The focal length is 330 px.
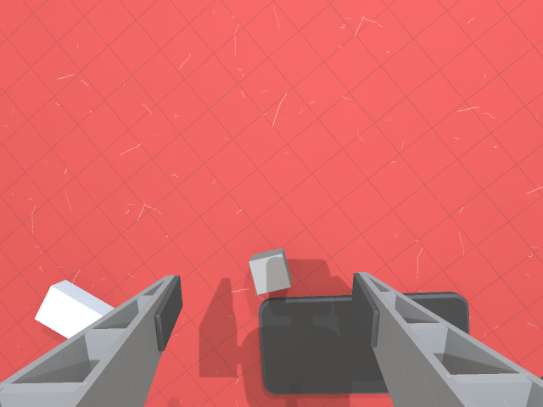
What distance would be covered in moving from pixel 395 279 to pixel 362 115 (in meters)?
0.12

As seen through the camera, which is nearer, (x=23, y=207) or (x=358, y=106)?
(x=358, y=106)

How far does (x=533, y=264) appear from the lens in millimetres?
227

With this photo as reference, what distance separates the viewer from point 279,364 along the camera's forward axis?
0.24m

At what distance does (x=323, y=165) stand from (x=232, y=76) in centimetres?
9.0

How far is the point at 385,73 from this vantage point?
0.23 meters

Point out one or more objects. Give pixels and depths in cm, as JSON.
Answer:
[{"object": "phone", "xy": [331, 342], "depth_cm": 23.2}, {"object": "block", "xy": [70, 309], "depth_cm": 23.8}, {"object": "cube", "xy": [270, 271], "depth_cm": 21.8}]

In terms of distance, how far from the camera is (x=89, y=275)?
0.25m

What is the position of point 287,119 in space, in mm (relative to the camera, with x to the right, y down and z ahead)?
(11, -60, 234)

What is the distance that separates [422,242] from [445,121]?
0.276 ft

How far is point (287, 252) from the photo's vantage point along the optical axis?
9.43 inches

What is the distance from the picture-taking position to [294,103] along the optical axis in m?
0.23

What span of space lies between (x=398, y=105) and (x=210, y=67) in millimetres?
134

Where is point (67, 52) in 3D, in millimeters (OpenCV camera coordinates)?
(-150, -111, 243)

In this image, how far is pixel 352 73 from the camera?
0.23 metres

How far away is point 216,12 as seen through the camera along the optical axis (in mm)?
234

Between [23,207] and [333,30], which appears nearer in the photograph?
[333,30]
